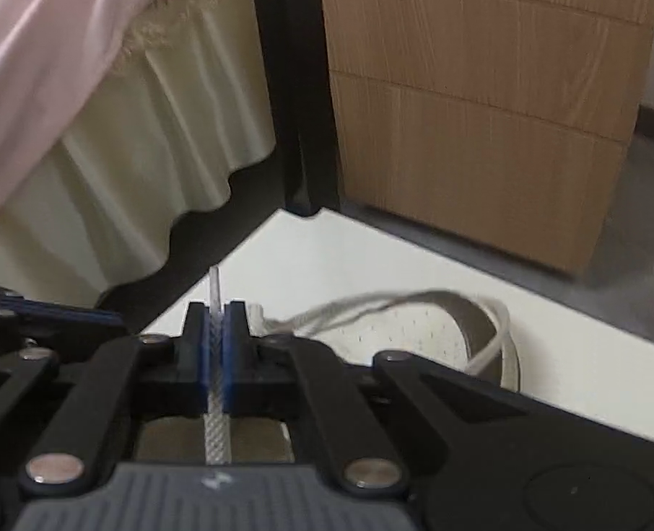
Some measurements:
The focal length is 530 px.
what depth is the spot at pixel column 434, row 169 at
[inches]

28.6 in

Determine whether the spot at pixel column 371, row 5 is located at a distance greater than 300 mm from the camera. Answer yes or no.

Yes

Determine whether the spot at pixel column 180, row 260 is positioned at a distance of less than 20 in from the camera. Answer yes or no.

No

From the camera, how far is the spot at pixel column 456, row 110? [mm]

629 mm

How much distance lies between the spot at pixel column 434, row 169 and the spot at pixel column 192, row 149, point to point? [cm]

32.7 cm

